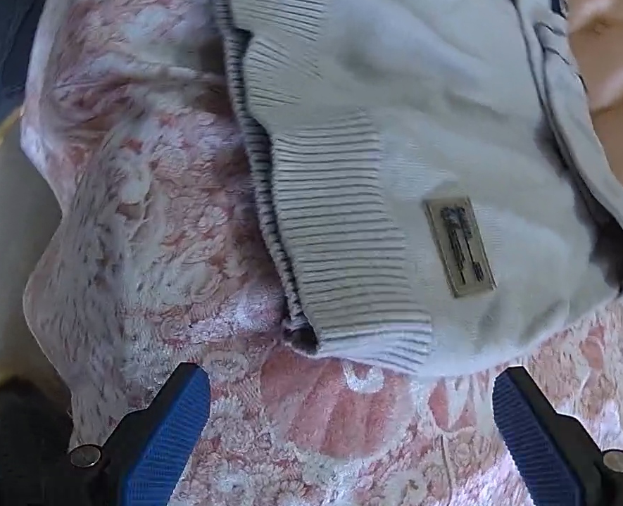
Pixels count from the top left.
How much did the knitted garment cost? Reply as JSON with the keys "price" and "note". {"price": null, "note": "The price can't be told from the photo."}
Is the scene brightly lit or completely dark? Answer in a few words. Fairly well lit, not dark.
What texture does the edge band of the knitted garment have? The edge band has a ribbed knit texture with raised parallel lines.
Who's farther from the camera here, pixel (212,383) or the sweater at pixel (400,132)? Farther: the sweater at pixel (400,132)
